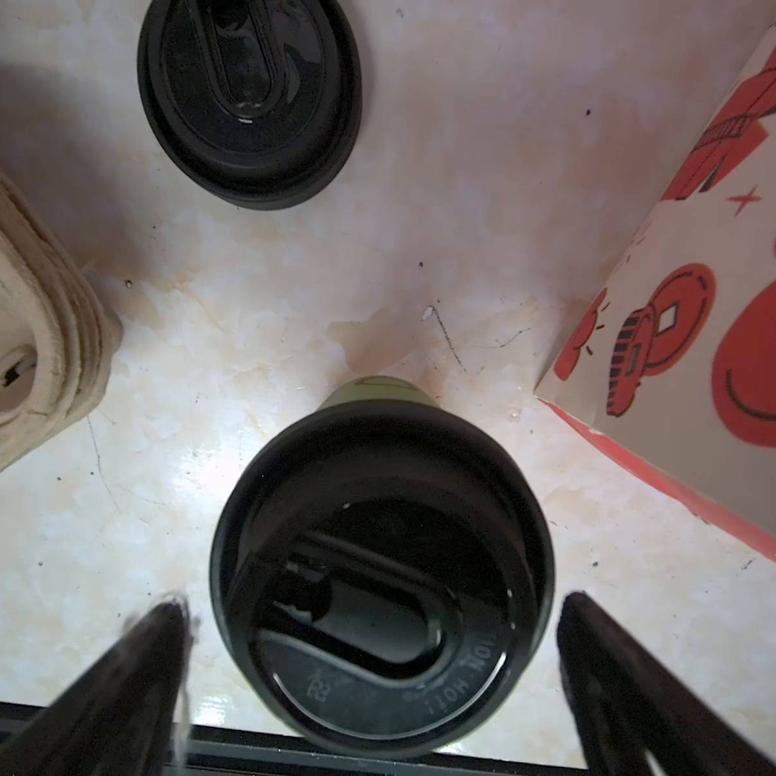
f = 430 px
Prompt: In image terms, which way, left or right, should the gripper shift to go from the black sip lid at x=383, y=590 over to the loose black lid at x=250, y=101?
Response: left

Prompt: If the loose black lid at x=250, y=101 and the black sip lid at x=383, y=590 exchange spots in this image, where does the loose black lid at x=250, y=101 sit relative to the black sip lid at x=383, y=590, right or left?
Response: right

Prompt: Which of the loose black lid at x=250, y=101 or the black sip lid at x=383, y=590 could the wrist camera touch with a longer straight move?
Response: the loose black lid

